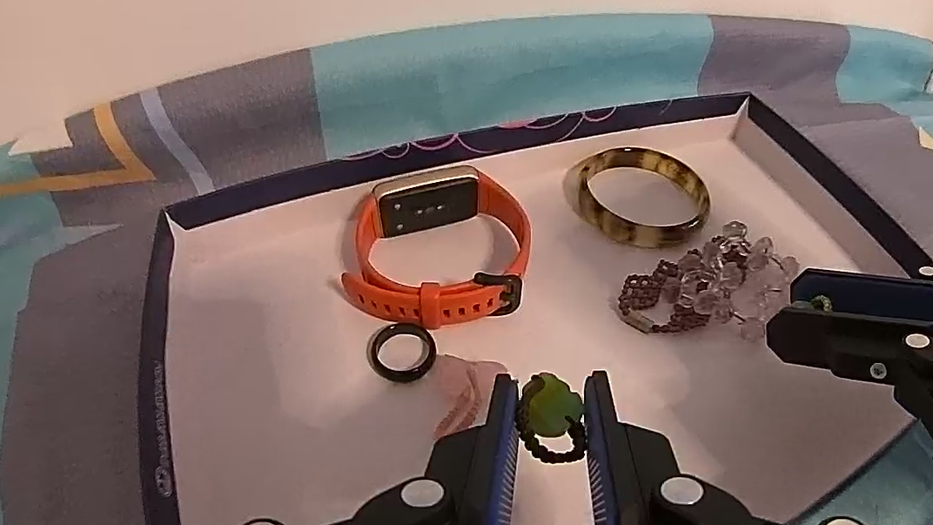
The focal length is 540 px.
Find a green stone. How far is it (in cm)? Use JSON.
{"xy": [553, 407], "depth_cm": 12.2}
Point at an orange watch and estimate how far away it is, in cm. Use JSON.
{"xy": [404, 206], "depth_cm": 20.2}
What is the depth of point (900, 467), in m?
0.158
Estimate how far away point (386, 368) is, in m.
0.168
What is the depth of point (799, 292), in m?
0.167
